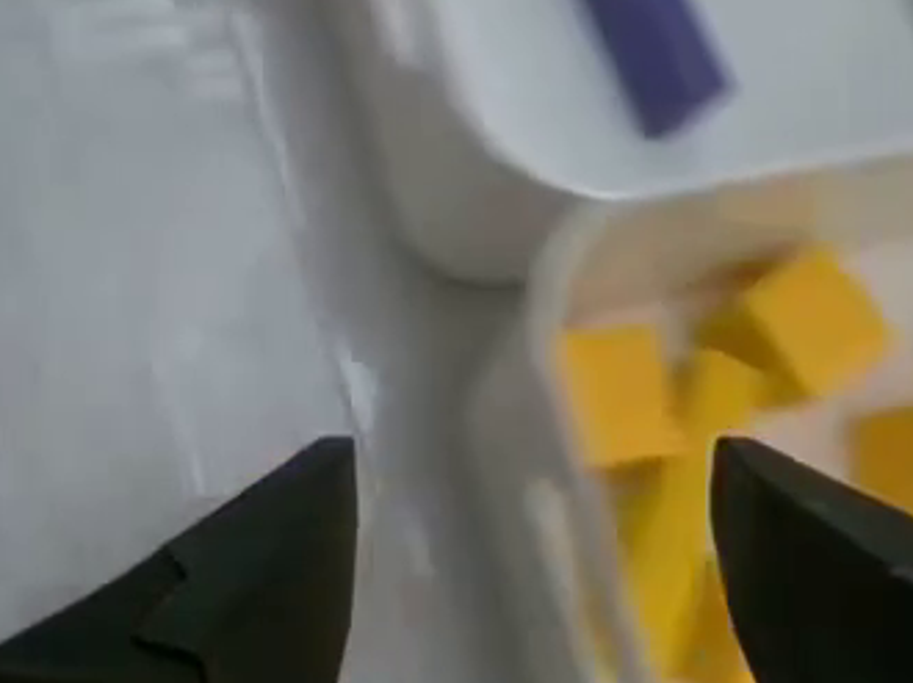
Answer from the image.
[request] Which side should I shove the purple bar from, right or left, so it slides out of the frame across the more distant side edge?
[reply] right
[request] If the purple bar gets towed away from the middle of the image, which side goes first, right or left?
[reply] right
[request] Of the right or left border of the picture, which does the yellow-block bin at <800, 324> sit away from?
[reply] left
